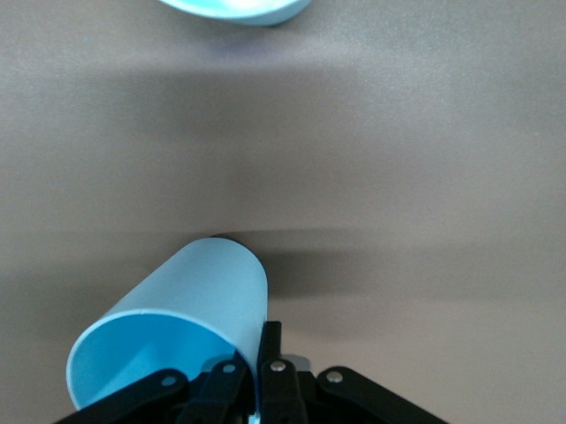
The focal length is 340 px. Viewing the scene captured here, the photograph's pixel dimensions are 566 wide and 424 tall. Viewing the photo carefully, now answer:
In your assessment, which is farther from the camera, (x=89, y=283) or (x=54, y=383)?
(x=54, y=383)

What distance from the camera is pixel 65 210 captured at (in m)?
0.200

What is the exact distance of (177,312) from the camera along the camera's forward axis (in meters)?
0.119

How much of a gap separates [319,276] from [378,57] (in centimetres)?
12.4

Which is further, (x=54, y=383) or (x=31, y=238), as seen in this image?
(x=54, y=383)

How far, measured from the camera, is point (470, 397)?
0.235 meters

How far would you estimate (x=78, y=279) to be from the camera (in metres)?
0.217

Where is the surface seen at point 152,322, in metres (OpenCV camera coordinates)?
(-0.070, 0.058, 0.180)

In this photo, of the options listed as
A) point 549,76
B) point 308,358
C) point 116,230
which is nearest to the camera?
point 549,76

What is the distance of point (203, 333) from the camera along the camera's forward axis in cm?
19.7

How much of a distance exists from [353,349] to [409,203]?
105mm

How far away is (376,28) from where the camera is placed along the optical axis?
0.160 m

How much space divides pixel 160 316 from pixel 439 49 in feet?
0.647

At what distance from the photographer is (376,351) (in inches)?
8.82

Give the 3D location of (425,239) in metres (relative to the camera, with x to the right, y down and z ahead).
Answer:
(0.081, 0.015, 0.196)

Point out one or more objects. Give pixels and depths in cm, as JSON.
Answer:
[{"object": "empty cup", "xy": [178, 328], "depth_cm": 19.1}]

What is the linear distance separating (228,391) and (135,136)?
0.140 meters

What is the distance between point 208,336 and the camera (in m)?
0.196
